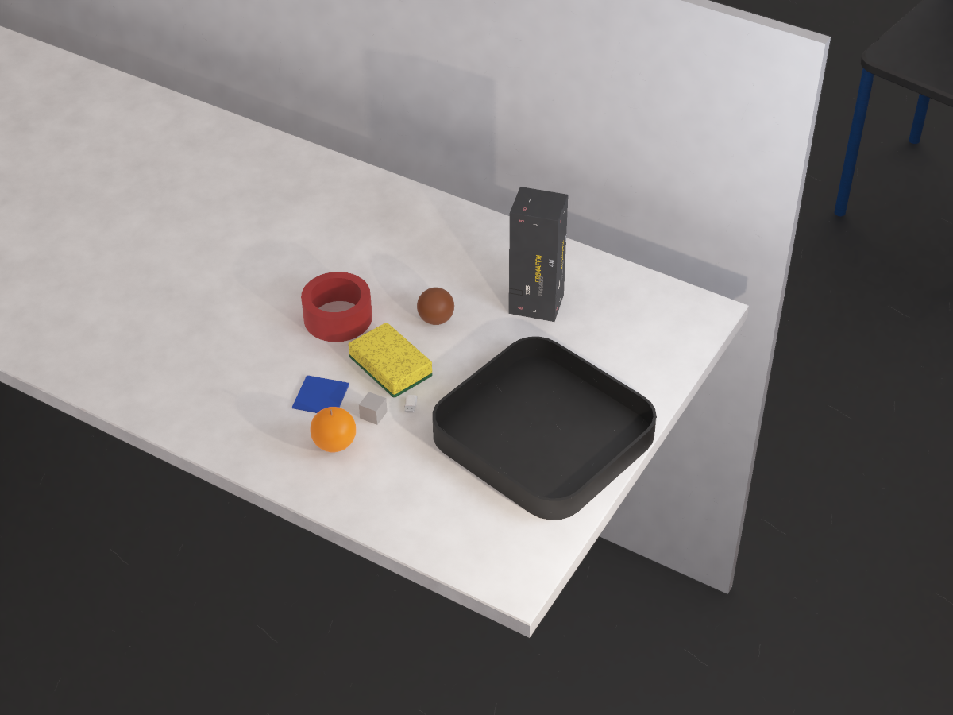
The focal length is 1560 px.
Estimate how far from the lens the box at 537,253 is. 2.28 m
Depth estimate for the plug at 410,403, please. 2.24 m
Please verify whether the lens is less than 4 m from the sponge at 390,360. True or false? True
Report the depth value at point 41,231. 2.52 m
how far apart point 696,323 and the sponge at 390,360 0.47 m
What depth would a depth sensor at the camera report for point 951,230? 3.85 m
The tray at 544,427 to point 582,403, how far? 0.07 m
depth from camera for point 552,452 2.17 m
